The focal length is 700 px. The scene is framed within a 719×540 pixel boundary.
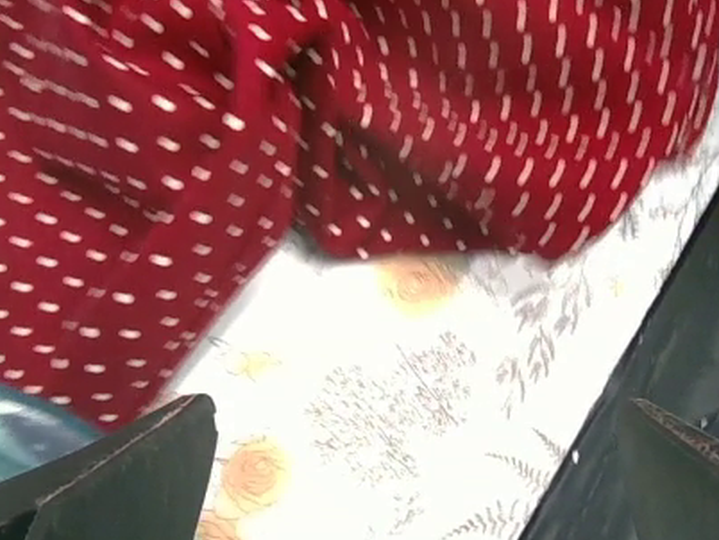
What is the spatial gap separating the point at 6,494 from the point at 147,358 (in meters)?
0.167

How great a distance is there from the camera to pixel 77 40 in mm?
249

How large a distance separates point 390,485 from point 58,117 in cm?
18.9

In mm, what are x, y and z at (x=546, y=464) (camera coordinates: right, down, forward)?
(87, 90, 315)

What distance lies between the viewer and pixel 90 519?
0.309 ft

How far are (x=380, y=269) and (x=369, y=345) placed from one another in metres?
0.034

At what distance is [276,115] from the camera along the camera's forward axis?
0.263 meters

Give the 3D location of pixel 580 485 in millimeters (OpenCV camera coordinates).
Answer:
(106, 103, 322)

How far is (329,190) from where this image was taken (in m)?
0.289

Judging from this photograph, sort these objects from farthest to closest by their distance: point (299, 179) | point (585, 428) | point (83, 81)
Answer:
1. point (585, 428)
2. point (299, 179)
3. point (83, 81)

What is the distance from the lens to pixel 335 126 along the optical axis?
0.283 meters

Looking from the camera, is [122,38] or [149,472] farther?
[122,38]

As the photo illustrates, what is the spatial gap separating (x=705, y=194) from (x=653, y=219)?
0.042 metres

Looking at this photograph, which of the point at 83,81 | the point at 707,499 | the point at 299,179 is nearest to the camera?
the point at 707,499

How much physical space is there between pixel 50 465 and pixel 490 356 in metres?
0.238

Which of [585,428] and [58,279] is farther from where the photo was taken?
[585,428]

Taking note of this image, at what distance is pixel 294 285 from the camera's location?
11.63 inches

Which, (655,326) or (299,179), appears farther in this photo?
(655,326)

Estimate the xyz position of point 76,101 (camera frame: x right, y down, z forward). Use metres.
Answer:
(-0.097, -0.057, 0.254)

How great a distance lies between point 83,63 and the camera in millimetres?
248

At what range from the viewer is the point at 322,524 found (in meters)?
0.280

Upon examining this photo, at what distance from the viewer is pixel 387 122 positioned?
11.00 inches

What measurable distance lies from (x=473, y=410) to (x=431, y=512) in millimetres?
48
